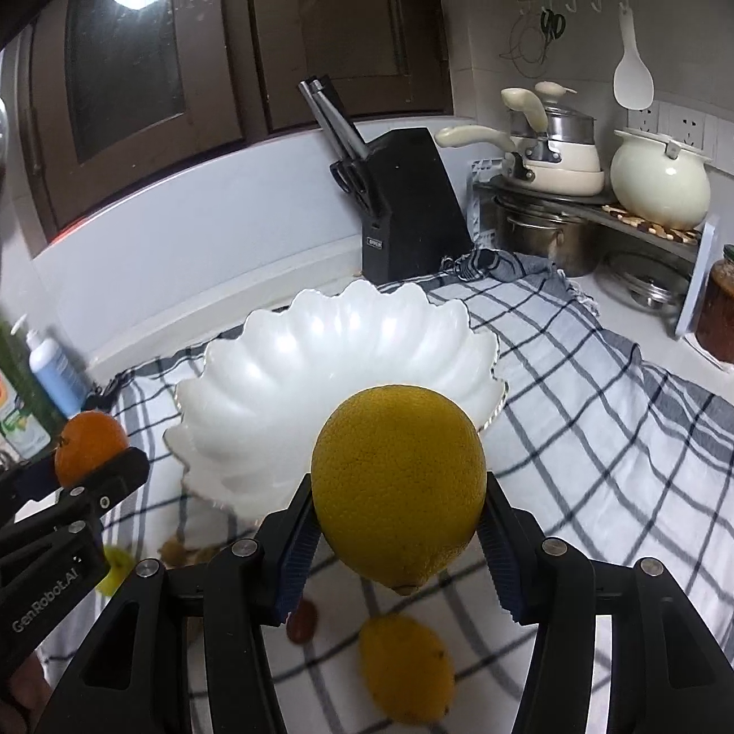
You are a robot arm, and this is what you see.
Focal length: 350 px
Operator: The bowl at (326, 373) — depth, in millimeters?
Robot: I'd say 362 mm.
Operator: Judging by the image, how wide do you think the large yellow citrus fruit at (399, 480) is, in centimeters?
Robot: Around 5.0 cm, I'd say.
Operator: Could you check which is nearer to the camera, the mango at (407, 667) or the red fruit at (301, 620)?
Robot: Closer: the mango
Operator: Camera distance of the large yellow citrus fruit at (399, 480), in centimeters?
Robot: It's 8.1 cm away.
